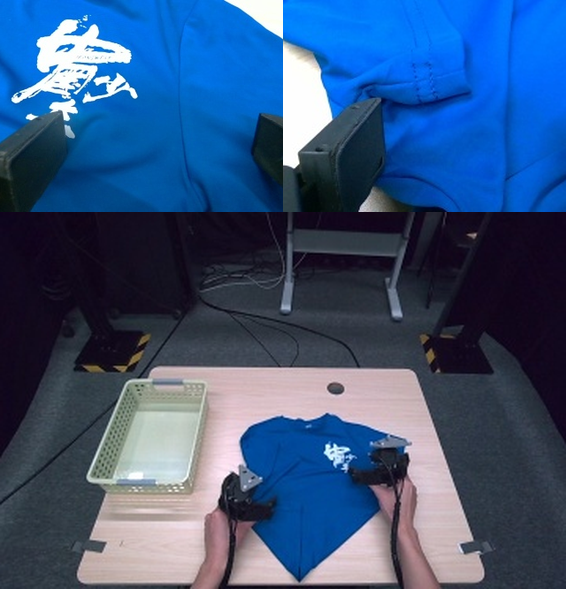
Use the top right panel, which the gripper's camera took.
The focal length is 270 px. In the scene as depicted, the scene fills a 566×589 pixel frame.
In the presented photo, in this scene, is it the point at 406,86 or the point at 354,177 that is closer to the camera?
the point at 354,177

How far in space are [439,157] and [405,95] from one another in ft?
0.10

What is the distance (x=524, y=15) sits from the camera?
6.22 inches

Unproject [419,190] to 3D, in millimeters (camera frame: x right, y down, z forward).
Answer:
(-1, 30, 99)

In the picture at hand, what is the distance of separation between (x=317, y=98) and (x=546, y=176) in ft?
0.40

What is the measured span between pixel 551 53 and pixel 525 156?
0.07 metres

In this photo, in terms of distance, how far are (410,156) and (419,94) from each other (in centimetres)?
2.6

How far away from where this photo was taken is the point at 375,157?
0.298ft

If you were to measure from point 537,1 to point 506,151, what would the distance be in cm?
9.9

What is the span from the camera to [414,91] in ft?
0.39

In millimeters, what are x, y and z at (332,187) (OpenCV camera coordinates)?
(-22, 20, 69)

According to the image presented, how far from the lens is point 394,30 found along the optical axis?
0.436 feet

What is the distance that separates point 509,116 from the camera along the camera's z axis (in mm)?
133

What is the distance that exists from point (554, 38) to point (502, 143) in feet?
0.26

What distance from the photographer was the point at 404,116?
125mm

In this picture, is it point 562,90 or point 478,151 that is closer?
point 478,151

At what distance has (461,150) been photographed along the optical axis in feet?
0.38

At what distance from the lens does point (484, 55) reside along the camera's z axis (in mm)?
142

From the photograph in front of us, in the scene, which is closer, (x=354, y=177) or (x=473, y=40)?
(x=354, y=177)

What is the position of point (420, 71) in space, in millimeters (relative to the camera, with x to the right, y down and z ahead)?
(-1, -14, 118)

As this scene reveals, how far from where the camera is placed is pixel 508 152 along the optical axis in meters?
0.12

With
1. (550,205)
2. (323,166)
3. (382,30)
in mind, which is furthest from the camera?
(382,30)

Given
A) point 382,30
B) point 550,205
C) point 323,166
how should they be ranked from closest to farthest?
point 323,166
point 550,205
point 382,30
